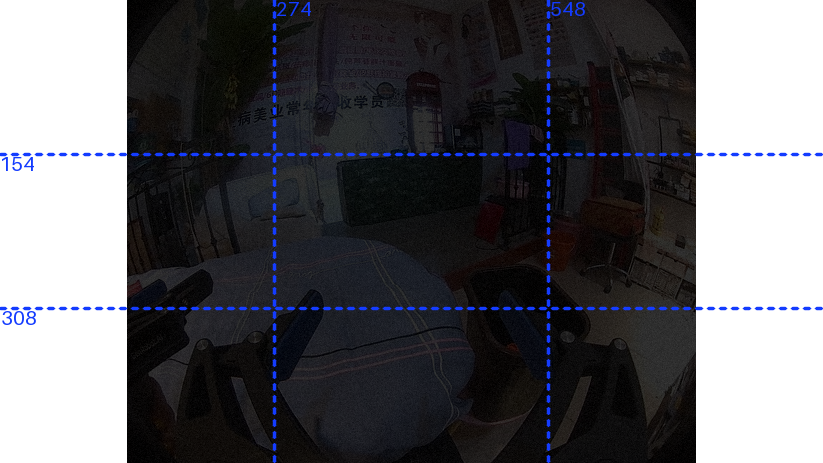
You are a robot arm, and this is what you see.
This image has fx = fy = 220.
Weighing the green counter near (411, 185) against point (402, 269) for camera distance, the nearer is point (402, 269).
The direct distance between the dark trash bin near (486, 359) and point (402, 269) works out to 25cm.
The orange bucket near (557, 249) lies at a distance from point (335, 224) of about 234cm.
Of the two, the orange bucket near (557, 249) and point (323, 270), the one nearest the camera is point (323, 270).
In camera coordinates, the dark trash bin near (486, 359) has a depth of 31cm.
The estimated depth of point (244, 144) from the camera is 189cm.
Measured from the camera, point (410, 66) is 248cm away.
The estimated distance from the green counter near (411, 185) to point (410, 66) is 180cm.
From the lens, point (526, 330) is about 8cm away.
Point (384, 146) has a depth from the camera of 268cm.
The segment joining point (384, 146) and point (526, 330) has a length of 287cm.
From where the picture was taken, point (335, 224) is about 253cm away.
